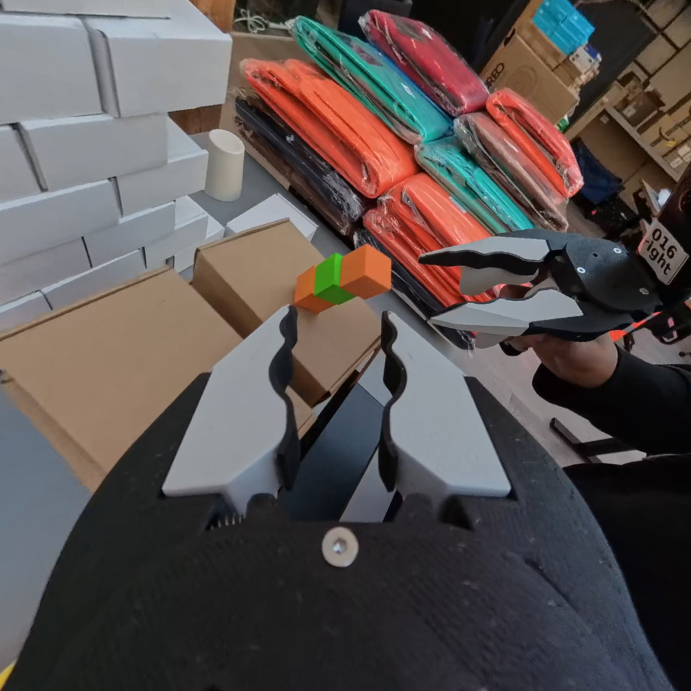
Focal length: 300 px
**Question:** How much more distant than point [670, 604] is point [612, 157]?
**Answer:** Approx. 182.6 inches

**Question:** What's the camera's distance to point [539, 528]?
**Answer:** Approx. 2.2 inches

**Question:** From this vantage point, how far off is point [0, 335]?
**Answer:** Approx. 6.0 inches

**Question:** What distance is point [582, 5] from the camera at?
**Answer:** Approx. 140.5 inches

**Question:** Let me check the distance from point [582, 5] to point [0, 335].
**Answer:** Approx. 241.2 inches

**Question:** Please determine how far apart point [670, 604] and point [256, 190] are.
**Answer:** Approx. 31.5 inches

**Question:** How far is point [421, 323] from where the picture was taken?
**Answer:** Approx. 28.0 inches

